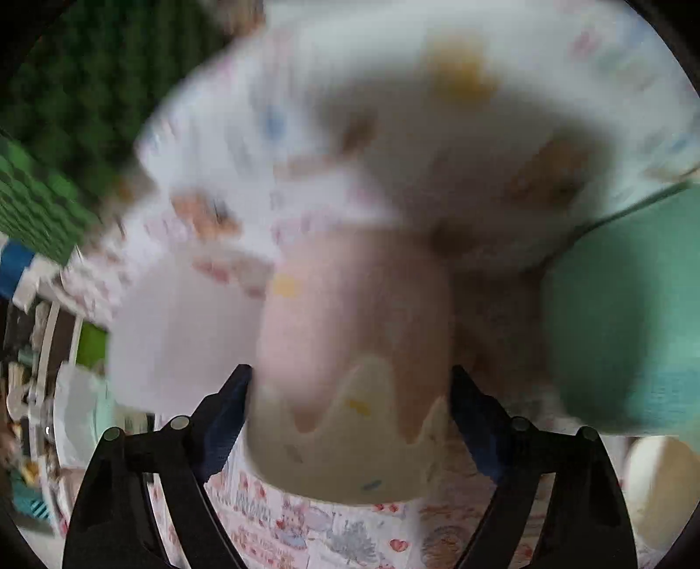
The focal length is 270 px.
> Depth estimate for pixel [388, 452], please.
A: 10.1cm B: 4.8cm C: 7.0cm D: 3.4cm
C
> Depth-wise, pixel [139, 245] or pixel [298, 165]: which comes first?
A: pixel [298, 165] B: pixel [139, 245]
A
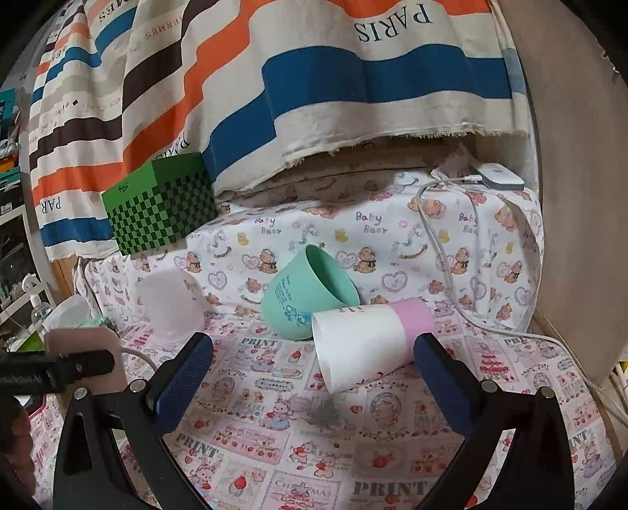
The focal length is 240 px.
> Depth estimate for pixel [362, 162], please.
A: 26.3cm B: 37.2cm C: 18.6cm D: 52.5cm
B
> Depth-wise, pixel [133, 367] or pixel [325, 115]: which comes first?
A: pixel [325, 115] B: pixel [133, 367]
A
